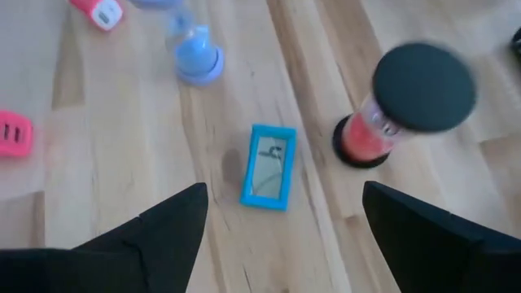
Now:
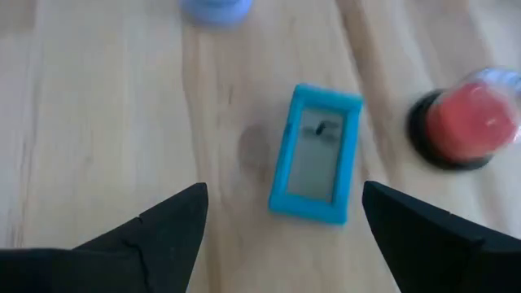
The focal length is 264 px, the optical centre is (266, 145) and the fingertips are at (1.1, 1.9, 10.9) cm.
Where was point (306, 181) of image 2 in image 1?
[263, 186]
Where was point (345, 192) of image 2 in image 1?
[287, 190]
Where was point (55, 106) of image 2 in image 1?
[106, 151]
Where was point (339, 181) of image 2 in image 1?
[283, 183]
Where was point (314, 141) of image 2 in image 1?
[267, 160]
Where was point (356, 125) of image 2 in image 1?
[293, 147]
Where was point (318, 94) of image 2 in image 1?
[268, 130]
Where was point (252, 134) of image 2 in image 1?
[230, 155]
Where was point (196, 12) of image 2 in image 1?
[187, 77]
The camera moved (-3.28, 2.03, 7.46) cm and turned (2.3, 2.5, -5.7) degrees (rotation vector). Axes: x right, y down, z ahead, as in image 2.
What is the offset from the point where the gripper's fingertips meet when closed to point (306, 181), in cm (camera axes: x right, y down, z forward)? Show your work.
Same point in image 1: (263, 186)
Lens distortion: small
Corrected for the turn = (263, 186) rotated by (-2.3, -2.5, 5.7) degrees = (247, 196)
Disparity in x = 247 − 306 = -59 px
Pixels from centre = 247 − 266 = -19 px
Depth = (focal length × move right − pixels from centre × move ahead) / disparity = (264 × (-3.28) − (-19) × 7.46) / (-59) = (-865.92 − (-141.74)) / (-59) = -724.18 / (-59) = 12.3 cm
Right of the camera = (x − centre x) × depth / focal length = (306 − 266) × 12.3 / 264 = 1.9 cm
Down from the camera = (y − centre y) × depth / focal length = (181 − 145) × 12.3 / 264 = 1.7 cm
Offset = (right, down, depth) − fingertips = (1.9, 1.7, 12.3) − (1.1, 1.9, 10.9) = (0.8, -0.2, 1.4) cm
Is that point where the fingertips would close? maybe
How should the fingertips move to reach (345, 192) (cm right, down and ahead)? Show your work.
Same point in image 1: (287, 190)
Lens distortion: small
Corrected for the turn = (287, 190) rotated by (-2.3, -2.5, 5.7) degrees = (270, 202)
Disparity in x = 270 − 345 = -75 px
Pixels from centre = 270 − 266 = 4 px
Depth = (focal length × move right − pixels from centre × move ahead) / disparity = (264 × (-3.28) − 4 × 7.46) / (-75) = (-865.92 − 29.84) / (-75) = -895.76 / (-75) = 11.9 cm
Right of the camera = (x − centre x) × depth / focal length = (345 − 266) × 11.9 / 264 = 3.6 cm
Down from the camera = (y − centre y) × depth / focal length = (192 − 145) × 11.9 / 264 = 2.1 cm
Offset = (right, down, depth) − fingertips = (3.6, 2.1, 11.9) − (1.1, 1.9, 10.9) = (2.5, 0.2, 1.0) cm
Is that point where the fingertips would close? maybe
